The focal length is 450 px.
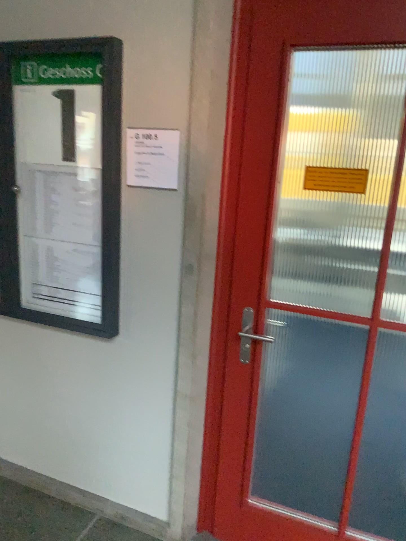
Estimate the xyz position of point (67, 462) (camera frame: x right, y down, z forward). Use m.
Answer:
(-0.64, 0.94, 2.12)

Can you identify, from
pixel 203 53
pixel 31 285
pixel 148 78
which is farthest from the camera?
pixel 31 285

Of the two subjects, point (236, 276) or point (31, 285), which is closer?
point (236, 276)

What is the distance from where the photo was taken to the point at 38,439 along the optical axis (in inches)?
85.4

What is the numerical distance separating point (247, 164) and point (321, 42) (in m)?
0.45

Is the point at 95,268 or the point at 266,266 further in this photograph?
the point at 95,268

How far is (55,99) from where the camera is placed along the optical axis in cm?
175

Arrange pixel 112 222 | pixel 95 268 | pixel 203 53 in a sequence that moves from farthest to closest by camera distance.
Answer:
pixel 95 268, pixel 112 222, pixel 203 53

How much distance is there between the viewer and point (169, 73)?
5.15 feet

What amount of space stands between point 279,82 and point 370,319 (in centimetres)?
84

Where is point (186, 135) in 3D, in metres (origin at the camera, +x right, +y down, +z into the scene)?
(-0.06, -0.46, 1.58)

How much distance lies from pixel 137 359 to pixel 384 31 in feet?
4.78

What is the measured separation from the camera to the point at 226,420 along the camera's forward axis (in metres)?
1.83

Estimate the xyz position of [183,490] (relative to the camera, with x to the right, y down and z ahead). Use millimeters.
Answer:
(-78, 965, 1916)

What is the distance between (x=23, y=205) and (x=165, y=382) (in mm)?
957

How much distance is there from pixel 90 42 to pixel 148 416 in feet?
4.86

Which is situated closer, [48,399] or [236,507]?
[236,507]

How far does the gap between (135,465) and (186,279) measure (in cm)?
91

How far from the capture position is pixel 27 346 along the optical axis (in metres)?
2.08

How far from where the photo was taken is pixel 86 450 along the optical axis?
6.77 ft

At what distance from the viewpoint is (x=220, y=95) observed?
152 cm

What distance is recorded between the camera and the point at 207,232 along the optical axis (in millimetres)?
1629

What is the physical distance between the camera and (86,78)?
168 centimetres
